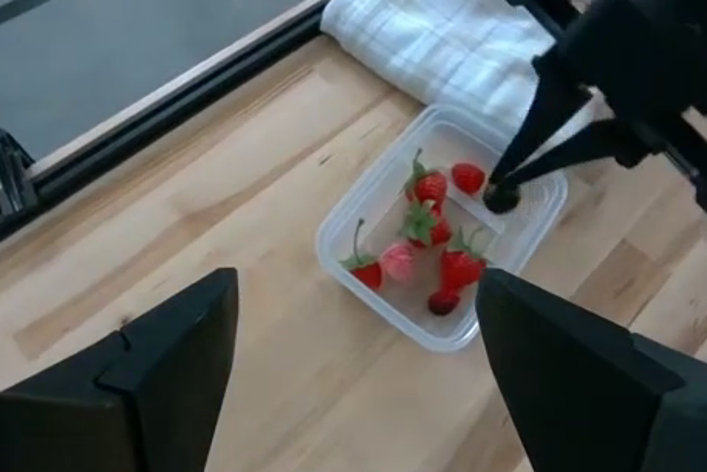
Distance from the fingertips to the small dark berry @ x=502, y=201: 32.6 centimeters.
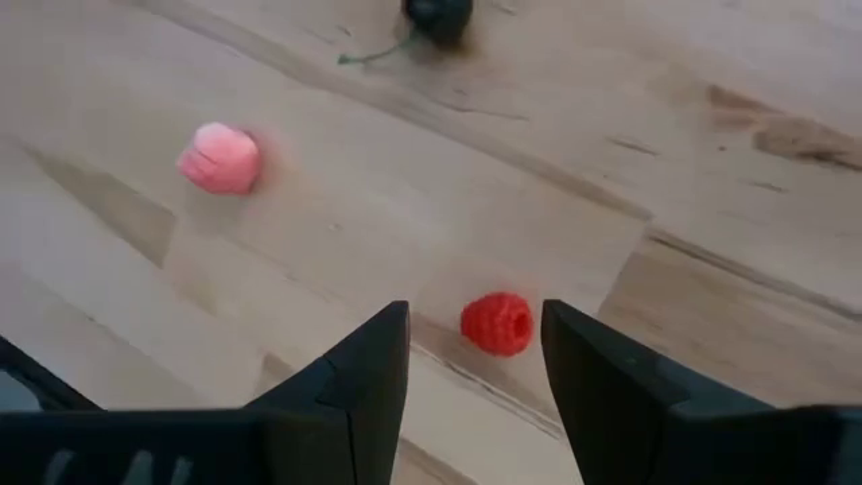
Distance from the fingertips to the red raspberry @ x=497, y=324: 4.8 centimeters.
